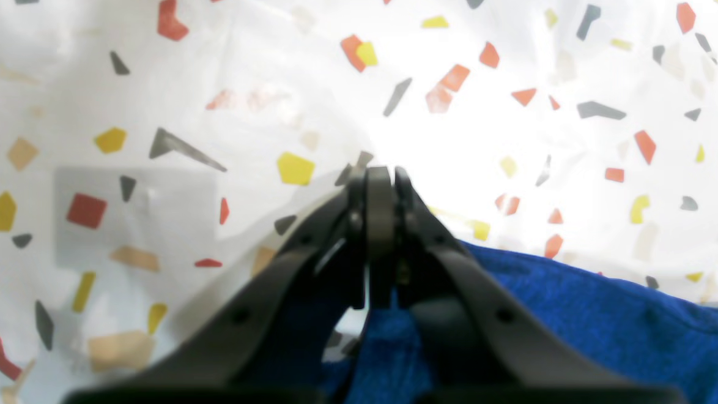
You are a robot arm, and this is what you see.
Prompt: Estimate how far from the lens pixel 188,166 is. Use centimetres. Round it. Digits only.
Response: 11

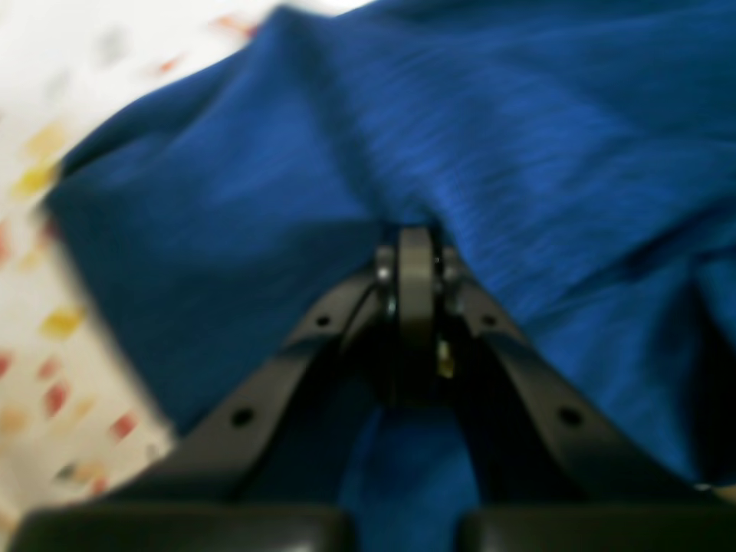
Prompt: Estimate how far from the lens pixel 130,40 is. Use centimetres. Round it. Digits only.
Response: 15

